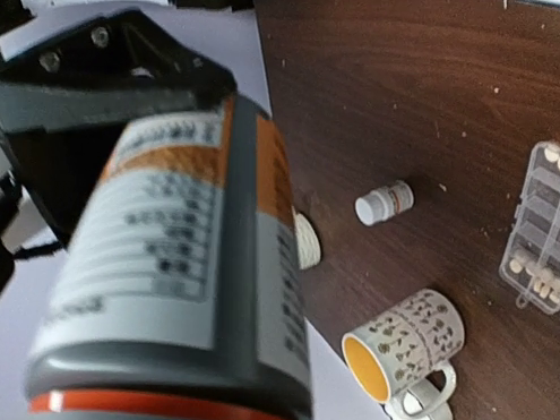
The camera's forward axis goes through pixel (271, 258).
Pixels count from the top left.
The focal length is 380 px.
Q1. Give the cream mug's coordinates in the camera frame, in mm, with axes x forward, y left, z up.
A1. [362, -139, -85]

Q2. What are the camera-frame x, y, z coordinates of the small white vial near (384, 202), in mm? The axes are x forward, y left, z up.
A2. [376, -114, 57]

